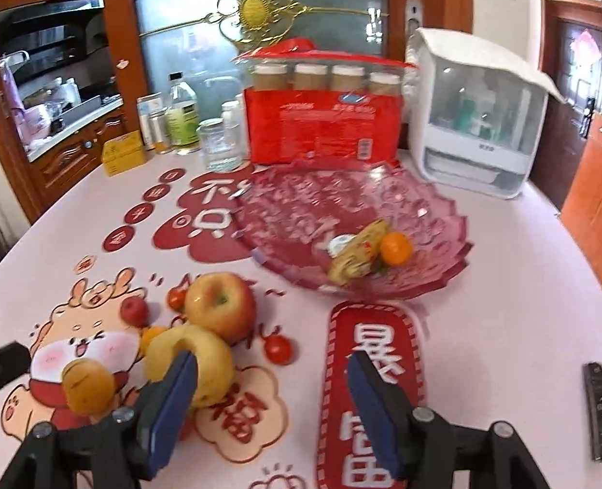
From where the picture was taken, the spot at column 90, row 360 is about 7.6 inches away.
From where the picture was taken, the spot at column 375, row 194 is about 16.6 inches away.
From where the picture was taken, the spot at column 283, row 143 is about 20.5 inches away.
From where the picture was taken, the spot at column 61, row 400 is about 7.7 inches away.
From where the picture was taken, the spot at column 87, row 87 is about 53.4 inches away.
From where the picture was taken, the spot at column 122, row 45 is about 21.0 inches away.
